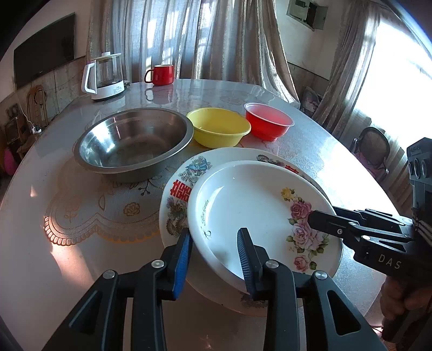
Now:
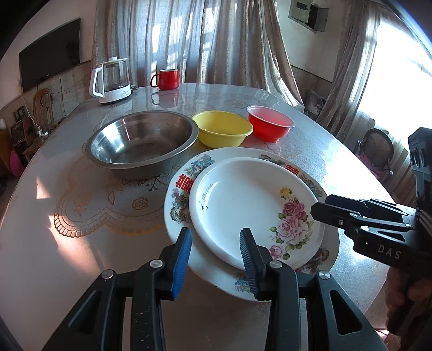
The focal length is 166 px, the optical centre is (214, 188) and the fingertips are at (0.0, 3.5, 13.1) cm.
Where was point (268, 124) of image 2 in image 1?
[267, 123]
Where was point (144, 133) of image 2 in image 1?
[136, 132]
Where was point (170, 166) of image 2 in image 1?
[164, 168]
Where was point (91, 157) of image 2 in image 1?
[79, 160]
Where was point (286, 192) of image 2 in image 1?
[288, 194]
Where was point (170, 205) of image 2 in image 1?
[166, 217]
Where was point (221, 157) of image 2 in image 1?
[219, 159]
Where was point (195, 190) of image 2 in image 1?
[195, 199]
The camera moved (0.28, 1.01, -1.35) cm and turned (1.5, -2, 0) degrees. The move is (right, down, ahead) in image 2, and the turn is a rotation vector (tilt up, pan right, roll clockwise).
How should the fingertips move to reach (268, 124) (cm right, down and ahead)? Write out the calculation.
Same point in image 1: (267, 123)
Lens distortion: small
Without the rotation = (267, 123) rotated by (-1.5, 2, 0) degrees = (273, 127)
Disparity in x = 273 − 268 = 5 px, too small to triangulate
Estimated depth ≈ 29.6 cm
Right of the camera ≈ 10.5 cm
Down from the camera ≈ -12.6 cm
From the fingertips = (right, down, depth) − fingertips = (10.5, -12.6, 29.6) − (0.0, 3.5, 13.1) = (10.5, -16.1, 16.5) cm
Would the fingertips close on that exact spot? no
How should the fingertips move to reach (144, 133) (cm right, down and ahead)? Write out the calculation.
Same point in image 1: (136, 132)
Lens distortion: too large to triangulate
Estimated depth ≈ 26.7 cm
Right of the camera ≈ -12.7 cm
Down from the camera ≈ -9.9 cm
From the fingertips = (right, down, depth) − fingertips = (-12.7, -9.9, 26.7) − (0.0, 3.5, 13.1) = (-12.7, -13.4, 13.6) cm
Would the fingertips close on that exact spot? no
